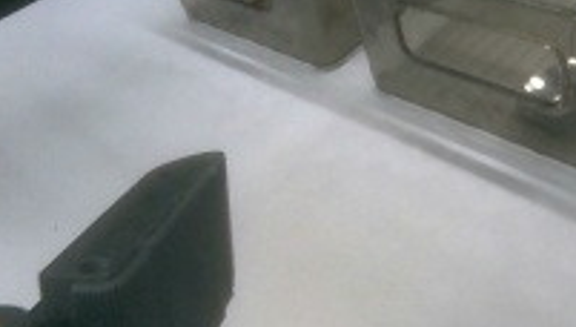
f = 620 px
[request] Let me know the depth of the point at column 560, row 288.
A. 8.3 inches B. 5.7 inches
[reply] A. 8.3 inches
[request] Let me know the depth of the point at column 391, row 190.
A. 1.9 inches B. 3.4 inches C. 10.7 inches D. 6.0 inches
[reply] C. 10.7 inches
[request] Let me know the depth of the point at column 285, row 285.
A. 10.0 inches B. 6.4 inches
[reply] A. 10.0 inches
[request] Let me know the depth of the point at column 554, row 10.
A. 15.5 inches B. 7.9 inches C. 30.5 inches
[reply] B. 7.9 inches
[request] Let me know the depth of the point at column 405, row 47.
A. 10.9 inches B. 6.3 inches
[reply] A. 10.9 inches
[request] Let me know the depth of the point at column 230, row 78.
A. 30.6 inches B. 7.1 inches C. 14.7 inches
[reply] C. 14.7 inches
